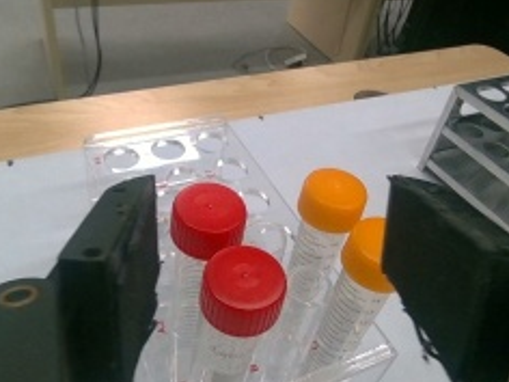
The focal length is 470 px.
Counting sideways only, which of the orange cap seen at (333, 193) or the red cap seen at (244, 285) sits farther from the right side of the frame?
the red cap
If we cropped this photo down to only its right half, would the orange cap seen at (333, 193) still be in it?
yes
